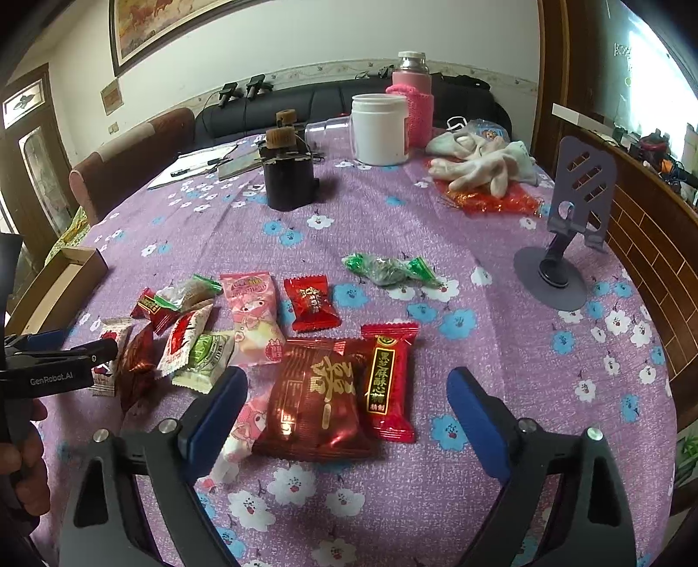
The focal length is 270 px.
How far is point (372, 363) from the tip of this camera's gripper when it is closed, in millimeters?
15

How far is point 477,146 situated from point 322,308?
33.0cm

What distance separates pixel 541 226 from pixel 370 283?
0.678ft

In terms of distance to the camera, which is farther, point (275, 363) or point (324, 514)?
point (275, 363)

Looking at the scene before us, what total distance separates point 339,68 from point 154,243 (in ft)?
4.954

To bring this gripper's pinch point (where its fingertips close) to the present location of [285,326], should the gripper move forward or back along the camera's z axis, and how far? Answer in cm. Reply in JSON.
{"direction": "forward", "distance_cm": 5.1}

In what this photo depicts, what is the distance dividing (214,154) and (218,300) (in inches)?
20.13

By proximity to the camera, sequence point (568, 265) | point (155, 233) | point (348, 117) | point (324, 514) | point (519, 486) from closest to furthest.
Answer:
point (519, 486) → point (324, 514) → point (568, 265) → point (155, 233) → point (348, 117)

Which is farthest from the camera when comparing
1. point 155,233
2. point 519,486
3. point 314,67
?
point 314,67

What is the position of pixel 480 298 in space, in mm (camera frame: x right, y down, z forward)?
(91, 3, 168)

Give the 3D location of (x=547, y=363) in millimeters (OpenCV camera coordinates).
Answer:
(134, 47, 139)

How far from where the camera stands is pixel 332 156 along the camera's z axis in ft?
1.303

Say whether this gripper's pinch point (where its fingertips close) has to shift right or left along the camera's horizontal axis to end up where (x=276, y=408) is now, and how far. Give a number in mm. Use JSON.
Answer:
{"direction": "left", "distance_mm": 34}

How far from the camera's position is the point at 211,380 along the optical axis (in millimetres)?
137

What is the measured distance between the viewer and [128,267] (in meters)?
0.254

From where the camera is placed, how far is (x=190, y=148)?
1.324m

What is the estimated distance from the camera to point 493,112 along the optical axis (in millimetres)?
1002

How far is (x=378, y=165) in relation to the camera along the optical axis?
1.186 feet

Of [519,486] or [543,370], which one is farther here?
[543,370]

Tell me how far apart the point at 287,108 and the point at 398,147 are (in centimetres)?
117.5

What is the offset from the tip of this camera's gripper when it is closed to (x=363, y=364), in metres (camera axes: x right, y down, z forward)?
(0.007, 0.001, 0.009)

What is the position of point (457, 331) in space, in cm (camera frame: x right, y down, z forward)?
(7.3, 2.5, 16.5)

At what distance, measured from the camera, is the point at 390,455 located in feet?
0.386

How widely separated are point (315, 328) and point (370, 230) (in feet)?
0.386

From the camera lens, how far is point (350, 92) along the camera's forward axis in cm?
109.3

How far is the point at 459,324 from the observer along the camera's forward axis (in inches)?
6.64

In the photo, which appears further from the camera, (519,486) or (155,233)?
(155,233)
